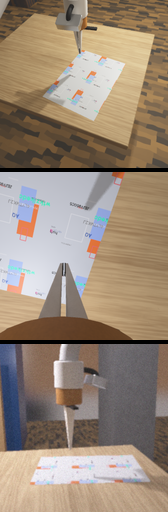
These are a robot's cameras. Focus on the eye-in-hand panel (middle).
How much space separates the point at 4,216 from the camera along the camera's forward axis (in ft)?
0.690

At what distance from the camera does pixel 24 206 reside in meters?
0.210

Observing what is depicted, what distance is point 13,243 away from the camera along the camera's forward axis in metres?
0.225

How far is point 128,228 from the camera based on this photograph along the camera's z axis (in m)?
0.237

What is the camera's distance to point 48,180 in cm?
20.3

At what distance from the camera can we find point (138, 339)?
310mm

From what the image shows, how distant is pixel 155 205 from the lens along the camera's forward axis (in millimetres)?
230

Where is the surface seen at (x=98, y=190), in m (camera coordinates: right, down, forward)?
(0.019, -0.089, 0.214)

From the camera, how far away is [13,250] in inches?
8.97

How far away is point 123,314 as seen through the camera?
0.943 ft

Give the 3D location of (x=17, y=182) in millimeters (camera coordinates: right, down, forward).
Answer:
(-88, -97, 199)

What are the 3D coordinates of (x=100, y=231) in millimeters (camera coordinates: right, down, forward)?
(24, -36, 233)
